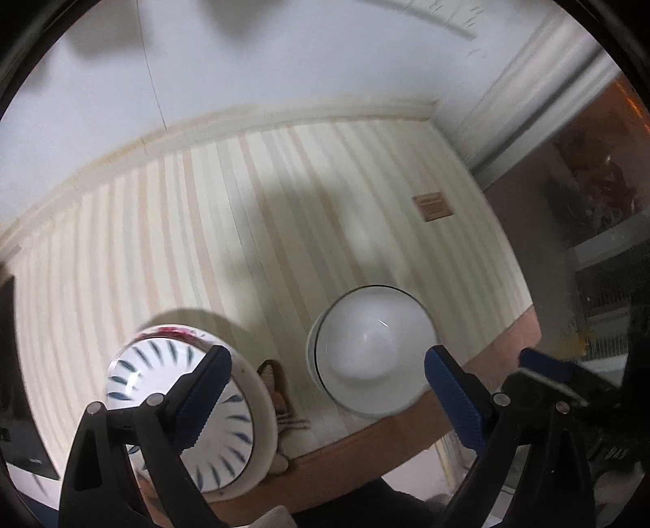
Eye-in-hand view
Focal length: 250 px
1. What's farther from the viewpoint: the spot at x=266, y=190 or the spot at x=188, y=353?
the spot at x=266, y=190
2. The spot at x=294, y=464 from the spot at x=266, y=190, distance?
14.8 inches
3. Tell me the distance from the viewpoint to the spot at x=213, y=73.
9.2 inches
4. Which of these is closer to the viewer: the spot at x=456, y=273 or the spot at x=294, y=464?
the spot at x=294, y=464
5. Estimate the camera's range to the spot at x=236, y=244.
12.2 inches
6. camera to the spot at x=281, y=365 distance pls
11.3 inches
